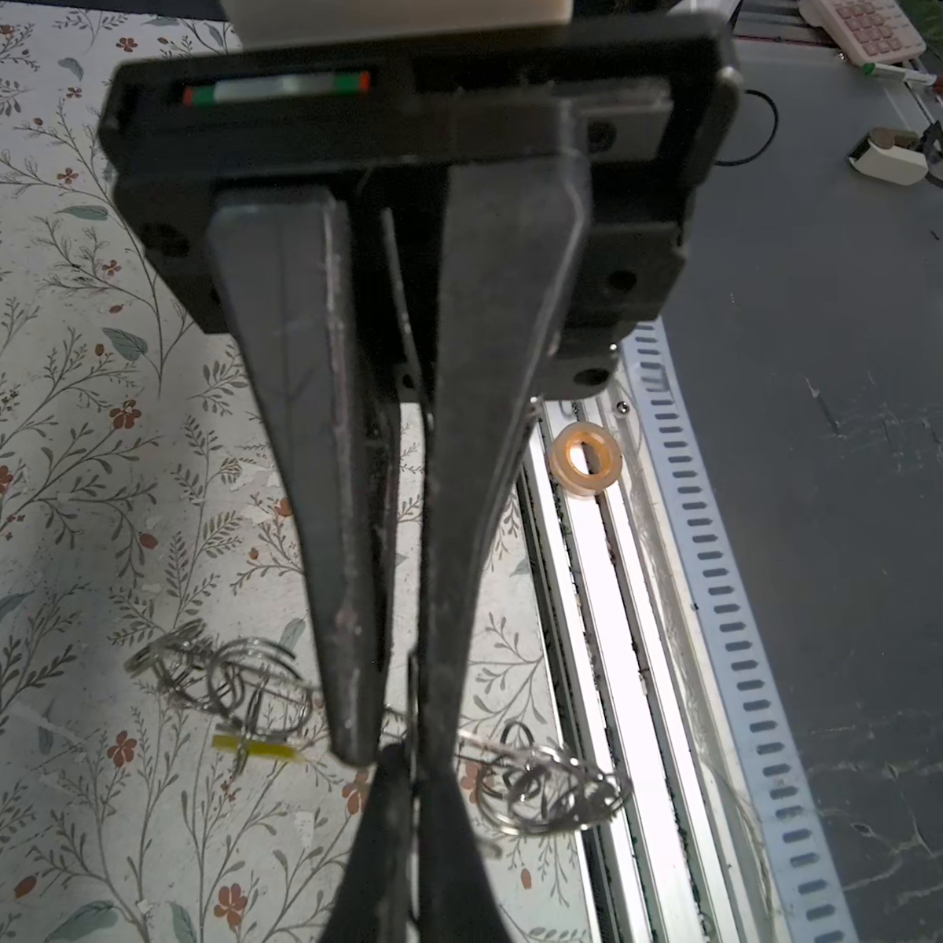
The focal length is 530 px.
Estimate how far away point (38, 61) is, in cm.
42.8
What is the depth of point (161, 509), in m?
0.32
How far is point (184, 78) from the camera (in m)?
0.09
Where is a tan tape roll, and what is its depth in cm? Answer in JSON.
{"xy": [585, 482], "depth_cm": 35.4}
